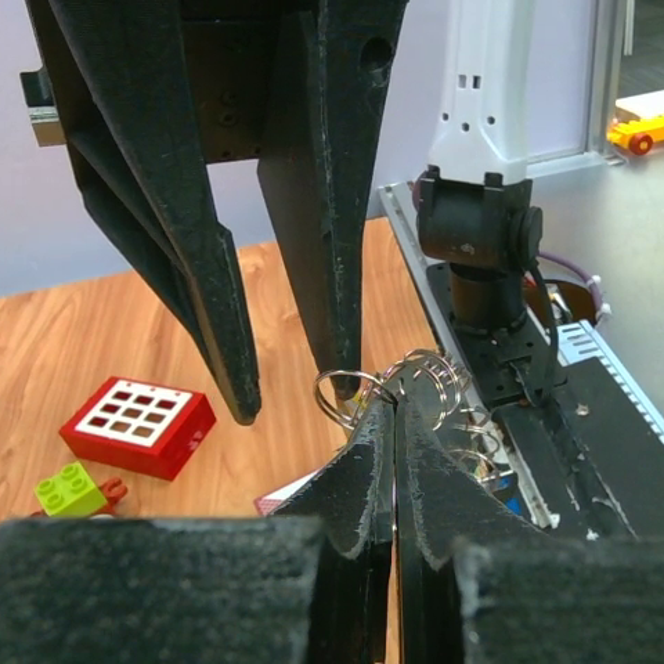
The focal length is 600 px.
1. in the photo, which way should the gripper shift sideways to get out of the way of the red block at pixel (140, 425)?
right
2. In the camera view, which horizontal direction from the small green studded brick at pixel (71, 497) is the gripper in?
right
